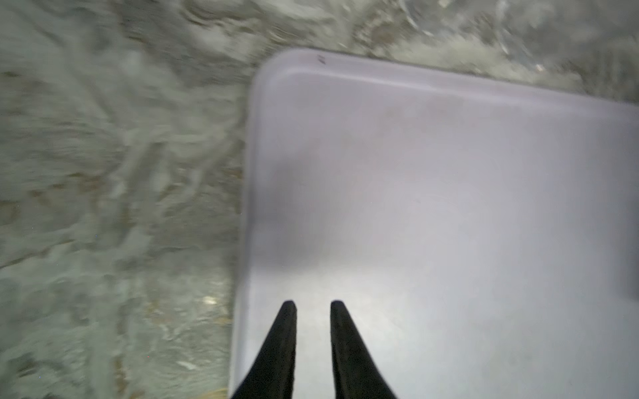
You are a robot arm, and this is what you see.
### How far would I have to move to get from the spot at pixel column 163, row 15 to the tray floor at column 450, row 172 in a straight line, in cm? Use a full sentence.
The tray floor at column 450, row 172 lies at a distance from the spot at pixel column 163, row 15 of about 22.3 centimetres.

### depth of the spot at pixel column 276, row 59
Use cm. Use a full sentence.
The distance between the lens and the spot at pixel column 276, row 59 is 15.4 centimetres.

### Need depth of the tray floor at column 450, row 172 from the camera. Use cm. Use a full sentence.
The distance between the lens and the tray floor at column 450, row 172 is 17.0 centimetres.

### Where along the depth axis is the spot at pixel column 398, row 289, counting from the camera, in cm? Use a full sentence.
The depth of the spot at pixel column 398, row 289 is 16.2 centimetres.

